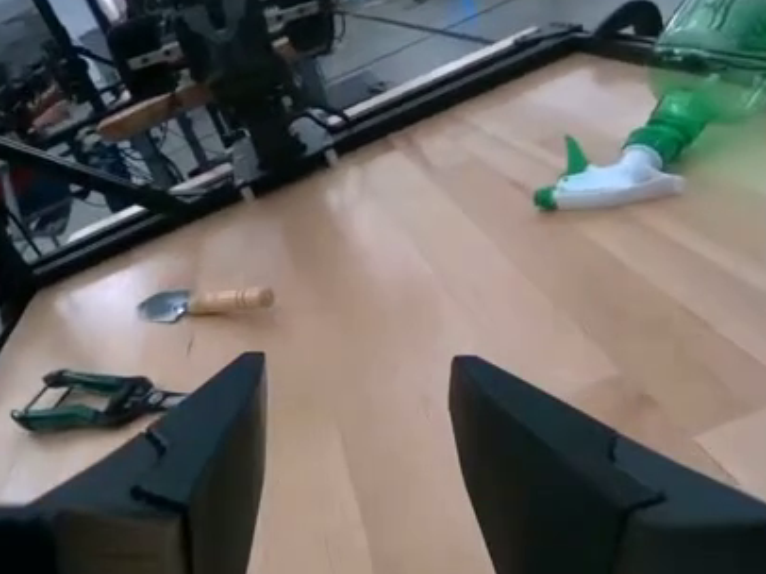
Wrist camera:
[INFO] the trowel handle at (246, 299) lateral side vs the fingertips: Left
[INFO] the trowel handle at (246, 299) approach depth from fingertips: 33.2 centimeters
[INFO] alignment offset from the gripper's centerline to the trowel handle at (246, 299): Left by 5.8 centimeters and down by 12.1 centimeters
